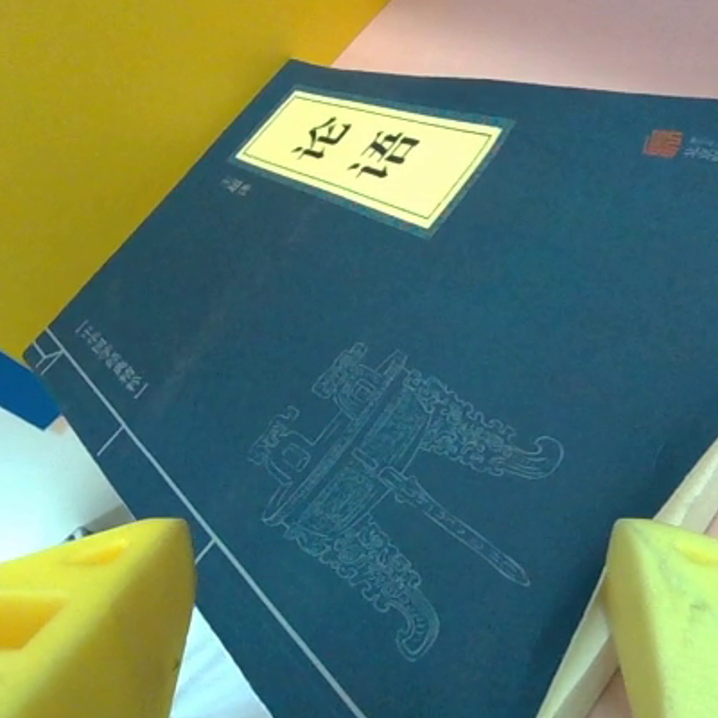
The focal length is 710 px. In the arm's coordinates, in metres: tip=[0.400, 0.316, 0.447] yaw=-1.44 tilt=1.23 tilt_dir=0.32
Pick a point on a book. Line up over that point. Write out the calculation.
Book: pixel (440, 327)
Where the gripper would land: (457, 596)
Error right in the picture: about 0.001 m
Error up in the picture: about 0.050 m
Picture right, in the arm's axes = (cos(yaw), sin(yaw)) = (cos(-1.44), sin(-1.44)) = (0.130, -0.991)
Picture up, in the arm's axes = (-sin(yaw), cos(yaw)) = (0.991, 0.130)
Move = error right * picture right + error up * picture up = 0.001 * (0.130, -0.991) + 0.050 * (0.991, 0.130) = (0.050, 0.006) m
Target = tip + move = (0.400, 0.316) + (0.050, 0.006) = (0.450, 0.322) m
Length of the move = sqrt(0.050^2 + 0.006^2) = 0.050 m
Lined up to begin with (within 0.02 m)? 0.050 >= 0.02, so no
